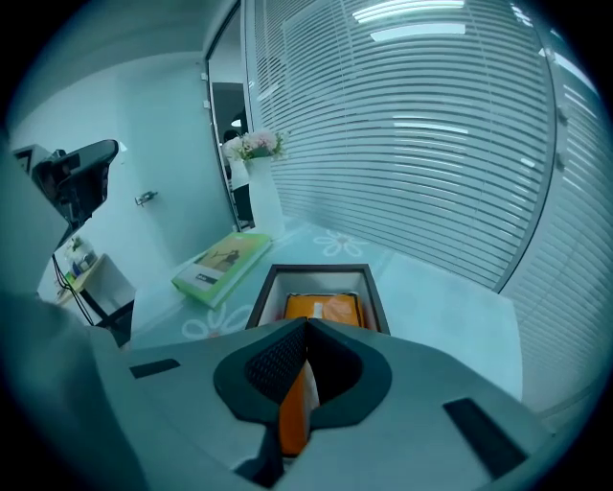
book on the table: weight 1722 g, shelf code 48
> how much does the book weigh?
1722 g
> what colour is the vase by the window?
the vase is white.
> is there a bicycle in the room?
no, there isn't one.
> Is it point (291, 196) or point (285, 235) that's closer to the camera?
point (285, 235)
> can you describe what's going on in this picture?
it's a wide fisheye view from a gripper over a pale table in a bluish-lit room. a book, a vase of flowers and a dark-rimmed box with something orange inside sit on the table, and the gripper seems to be holding something orange too. behind them is a big window or glass wall with closed blinds, and there's a door off to the left.
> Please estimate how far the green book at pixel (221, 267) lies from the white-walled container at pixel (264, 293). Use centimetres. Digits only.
20.4
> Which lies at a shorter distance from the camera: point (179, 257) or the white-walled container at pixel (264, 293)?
white-walled container at pixel (264, 293)
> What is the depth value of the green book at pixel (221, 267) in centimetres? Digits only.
30.1
